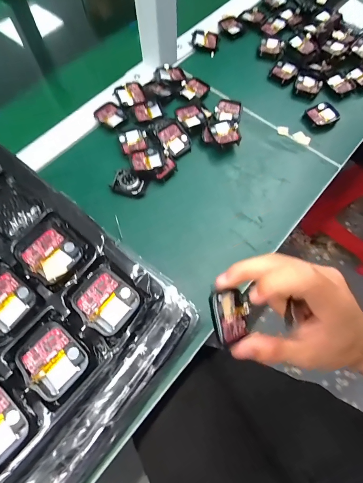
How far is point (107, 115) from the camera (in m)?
0.396
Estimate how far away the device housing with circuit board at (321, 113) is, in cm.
39.7
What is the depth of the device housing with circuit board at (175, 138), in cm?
37.3
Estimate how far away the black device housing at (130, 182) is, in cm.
35.4
